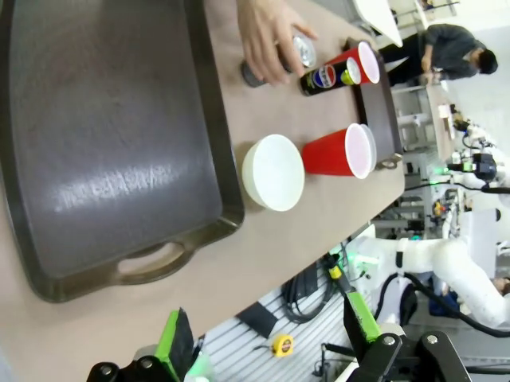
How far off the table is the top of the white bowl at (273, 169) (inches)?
1.9
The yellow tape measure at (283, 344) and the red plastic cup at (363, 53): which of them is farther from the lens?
yellow tape measure
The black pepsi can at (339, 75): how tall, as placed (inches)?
4.6
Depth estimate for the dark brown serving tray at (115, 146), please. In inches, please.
11.6
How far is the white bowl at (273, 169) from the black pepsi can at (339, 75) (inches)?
8.9
